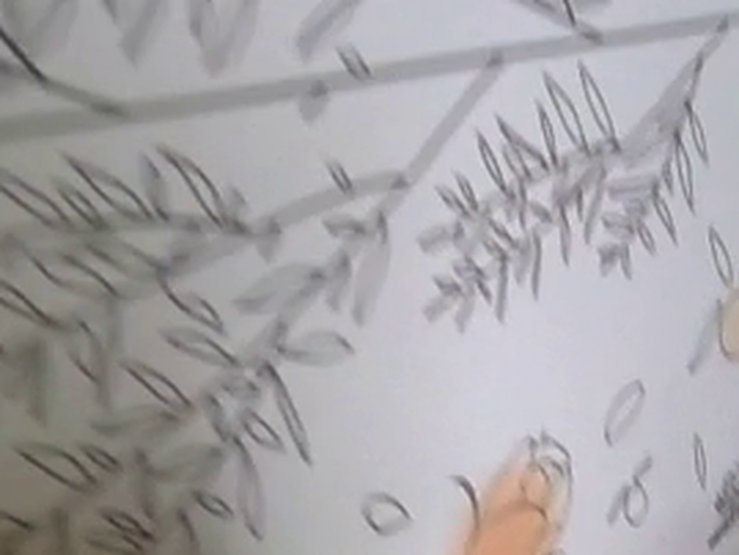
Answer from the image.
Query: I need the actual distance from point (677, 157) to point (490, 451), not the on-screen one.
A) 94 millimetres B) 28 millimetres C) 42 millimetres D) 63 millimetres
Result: C
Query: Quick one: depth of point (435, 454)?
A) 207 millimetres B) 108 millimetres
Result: B
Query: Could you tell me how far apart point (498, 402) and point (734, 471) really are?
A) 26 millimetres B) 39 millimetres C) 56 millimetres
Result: C
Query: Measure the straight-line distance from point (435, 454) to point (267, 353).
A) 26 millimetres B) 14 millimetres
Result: A
